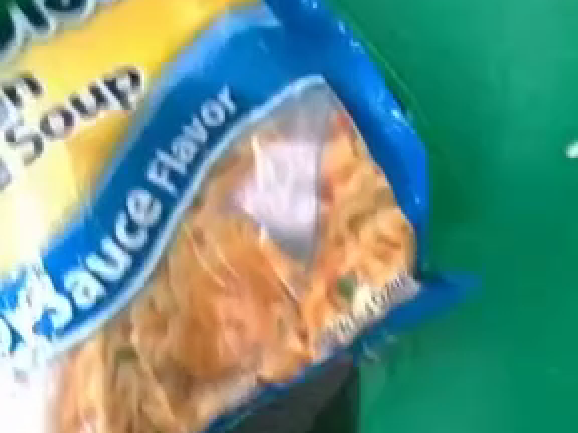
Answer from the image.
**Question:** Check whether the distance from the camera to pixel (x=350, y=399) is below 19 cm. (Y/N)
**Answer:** Y

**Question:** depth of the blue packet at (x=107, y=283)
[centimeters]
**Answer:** roughly 14.3 cm

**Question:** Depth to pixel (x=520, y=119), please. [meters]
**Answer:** roughly 0.154 m

